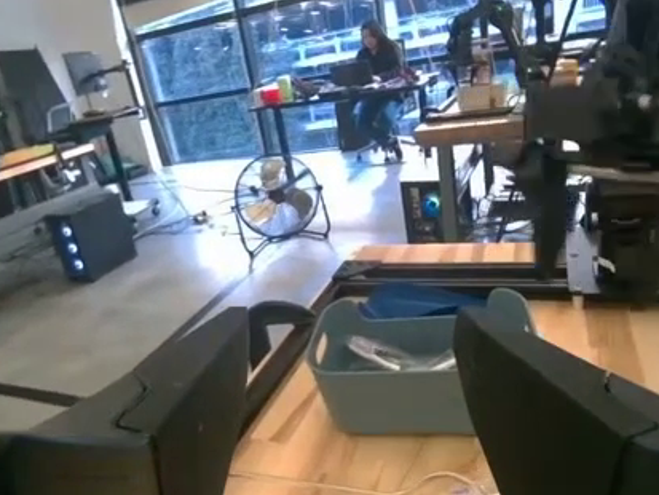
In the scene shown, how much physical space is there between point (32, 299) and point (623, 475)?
392.3cm

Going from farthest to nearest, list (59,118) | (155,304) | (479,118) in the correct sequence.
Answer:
(59,118) > (155,304) > (479,118)

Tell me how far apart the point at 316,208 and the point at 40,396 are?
2014 mm

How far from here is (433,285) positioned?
28.21 inches

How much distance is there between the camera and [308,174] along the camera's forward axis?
372.1 cm

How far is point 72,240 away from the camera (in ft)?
11.346

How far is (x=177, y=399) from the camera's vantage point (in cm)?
6.4

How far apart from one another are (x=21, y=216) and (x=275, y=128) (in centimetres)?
221.8

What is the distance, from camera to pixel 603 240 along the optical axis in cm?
62.5

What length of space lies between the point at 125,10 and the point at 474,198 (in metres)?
4.230

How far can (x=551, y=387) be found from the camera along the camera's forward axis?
2.87 inches

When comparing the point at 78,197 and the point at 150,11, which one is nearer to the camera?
the point at 78,197

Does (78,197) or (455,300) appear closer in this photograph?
(455,300)

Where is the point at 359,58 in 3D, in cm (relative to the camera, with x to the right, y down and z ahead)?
(24.4, -154.5, 420.3)

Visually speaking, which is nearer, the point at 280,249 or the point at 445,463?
the point at 445,463

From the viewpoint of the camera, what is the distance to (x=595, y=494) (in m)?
0.065

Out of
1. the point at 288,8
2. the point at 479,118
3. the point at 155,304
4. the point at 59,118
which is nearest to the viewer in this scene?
the point at 479,118

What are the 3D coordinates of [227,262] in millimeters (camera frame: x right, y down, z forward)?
(-688, 101, 3453)

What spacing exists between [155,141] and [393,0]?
2793 millimetres

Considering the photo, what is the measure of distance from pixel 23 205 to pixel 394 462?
4.034 metres

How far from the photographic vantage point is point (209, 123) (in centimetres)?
525.1

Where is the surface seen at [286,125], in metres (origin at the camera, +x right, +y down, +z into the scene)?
(-0.406, -1.138, 4.794)

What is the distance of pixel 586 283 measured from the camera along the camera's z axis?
635 millimetres
